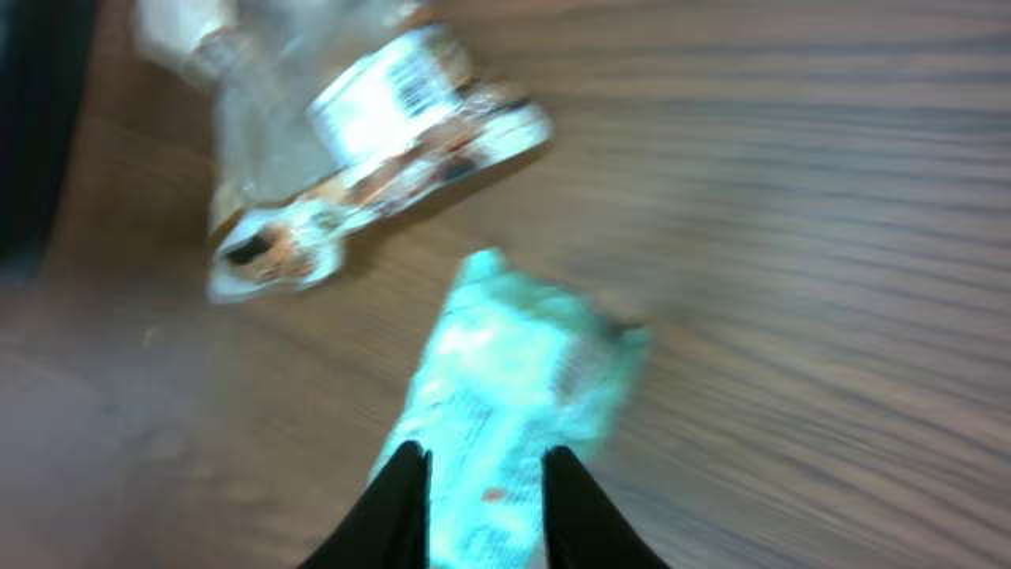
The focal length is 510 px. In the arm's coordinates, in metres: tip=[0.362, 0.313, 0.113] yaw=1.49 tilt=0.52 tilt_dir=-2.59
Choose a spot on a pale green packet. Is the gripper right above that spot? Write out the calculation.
Pale green packet: at (531, 364)
Where the gripper would land: (588, 373)
Gap right in the picture: about -0.022 m
Gap up in the picture: about 0.002 m
Picture right, in the arm's axes = (cos(yaw), sin(yaw)) = (cos(1.49), sin(1.49)) = (0.081, 0.997)
Picture up, in the arm's axes = (-sin(yaw), cos(yaw)) = (-0.997, 0.081)
Move = gap right * picture right + gap up * picture up = -0.022 * (0.081, 0.997) + 0.002 * (-0.997, 0.081) = (-0.004, -0.022) m
New position = tip + move = (0.362, 0.313) + (-0.004, -0.022) = (0.358, 0.291) m
Distance to move = sqrt((-0.004)^2 + (-0.022)^2) = 0.022 m
Lined up (within 0.02 m)? 0.022 >= 0.02, so no
